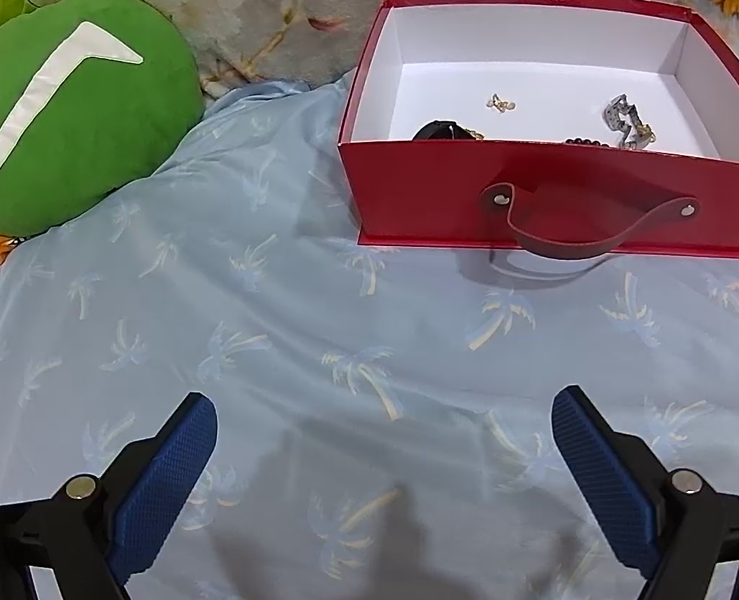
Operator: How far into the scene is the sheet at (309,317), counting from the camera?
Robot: ~0.276 metres.
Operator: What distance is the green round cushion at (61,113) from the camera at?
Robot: ~0.363 metres.
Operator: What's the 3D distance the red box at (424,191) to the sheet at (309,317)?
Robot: ~0.106 metres.
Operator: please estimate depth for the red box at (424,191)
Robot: ~0.264 metres.
